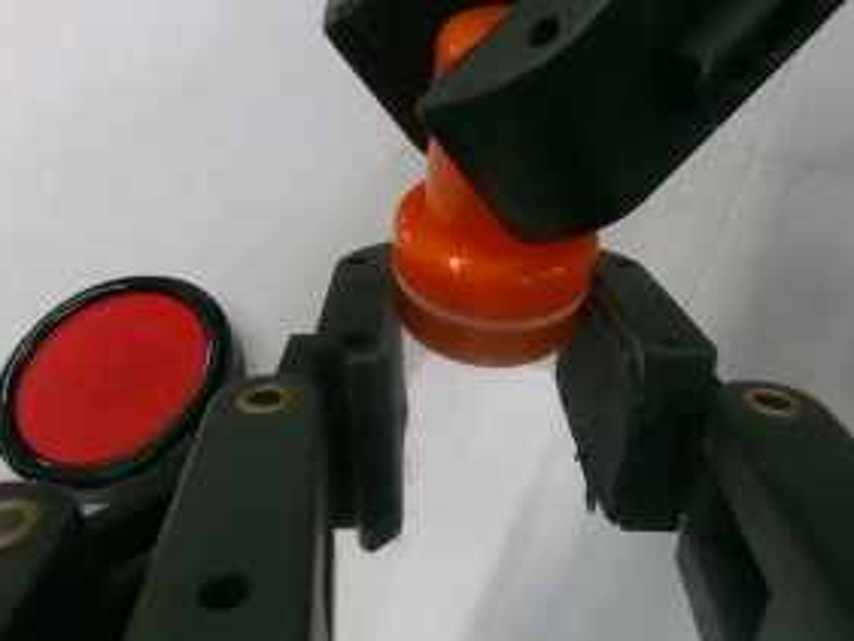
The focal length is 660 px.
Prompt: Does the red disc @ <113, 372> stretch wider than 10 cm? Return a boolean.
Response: false

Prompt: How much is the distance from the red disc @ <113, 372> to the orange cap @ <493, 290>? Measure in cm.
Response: 14.3 cm

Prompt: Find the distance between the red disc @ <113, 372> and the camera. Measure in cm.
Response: 18.4 cm

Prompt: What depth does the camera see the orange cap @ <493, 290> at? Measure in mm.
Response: 81 mm

